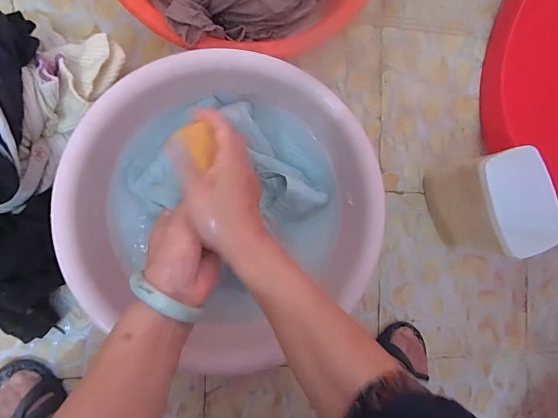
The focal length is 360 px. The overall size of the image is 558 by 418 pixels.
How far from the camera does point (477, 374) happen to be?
644 millimetres

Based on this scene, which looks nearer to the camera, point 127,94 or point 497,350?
point 127,94

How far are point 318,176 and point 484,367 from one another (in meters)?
0.47

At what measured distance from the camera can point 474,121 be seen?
649mm

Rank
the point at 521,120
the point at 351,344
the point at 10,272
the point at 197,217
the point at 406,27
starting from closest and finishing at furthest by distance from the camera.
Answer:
the point at 351,344
the point at 197,217
the point at 10,272
the point at 406,27
the point at 521,120

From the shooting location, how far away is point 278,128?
524 mm

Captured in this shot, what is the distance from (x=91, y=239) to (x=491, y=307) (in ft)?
2.19

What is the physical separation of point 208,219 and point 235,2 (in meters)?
0.30

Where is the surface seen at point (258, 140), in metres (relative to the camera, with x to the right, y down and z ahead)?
(-0.030, -0.102, 0.536)

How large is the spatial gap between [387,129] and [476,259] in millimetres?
284

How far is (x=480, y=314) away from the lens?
0.65 metres

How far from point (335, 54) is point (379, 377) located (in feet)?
1.73

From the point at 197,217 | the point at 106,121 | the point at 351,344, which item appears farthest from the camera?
the point at 106,121

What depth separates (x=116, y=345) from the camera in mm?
307

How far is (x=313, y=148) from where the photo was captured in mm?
521

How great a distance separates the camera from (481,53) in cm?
65.7

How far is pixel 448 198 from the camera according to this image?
0.59m

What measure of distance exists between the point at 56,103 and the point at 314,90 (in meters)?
0.34

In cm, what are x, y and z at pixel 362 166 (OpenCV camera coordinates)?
(11.4, -5.8, 48.8)

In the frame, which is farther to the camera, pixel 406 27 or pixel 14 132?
pixel 406 27

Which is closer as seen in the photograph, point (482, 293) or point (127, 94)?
point (127, 94)

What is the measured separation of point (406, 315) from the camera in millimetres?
636

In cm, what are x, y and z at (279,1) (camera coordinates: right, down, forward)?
(0.1, -26.9, 46.8)
